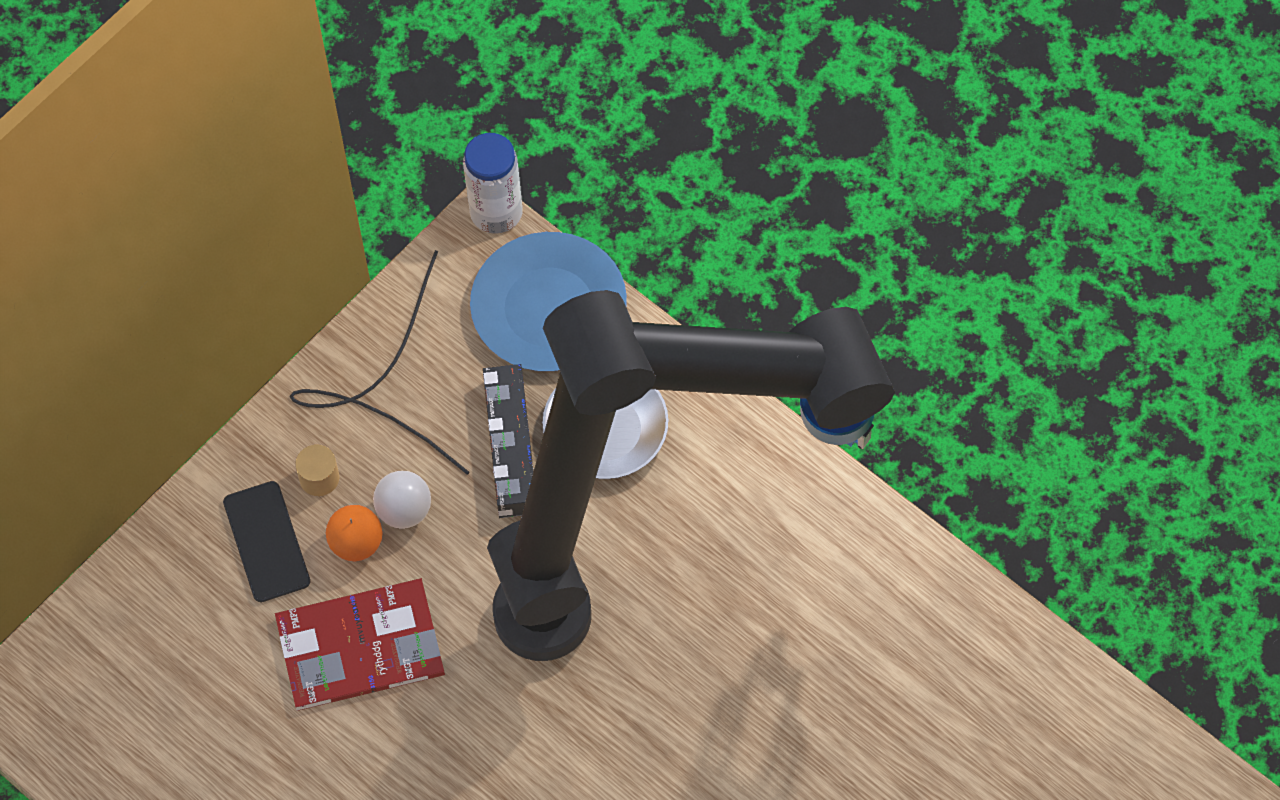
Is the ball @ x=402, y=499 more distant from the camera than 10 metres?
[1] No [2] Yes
[1]
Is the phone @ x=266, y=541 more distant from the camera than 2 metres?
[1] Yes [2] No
[1]
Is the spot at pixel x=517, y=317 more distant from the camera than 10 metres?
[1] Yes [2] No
[2]
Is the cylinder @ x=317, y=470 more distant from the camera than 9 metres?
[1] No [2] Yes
[1]
